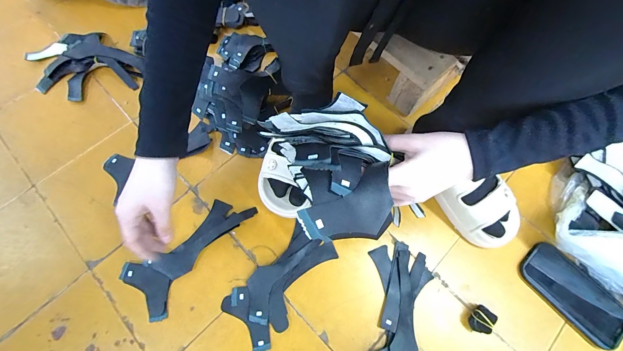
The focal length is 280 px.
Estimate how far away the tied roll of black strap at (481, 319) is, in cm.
43.4
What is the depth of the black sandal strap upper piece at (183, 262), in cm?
46.6
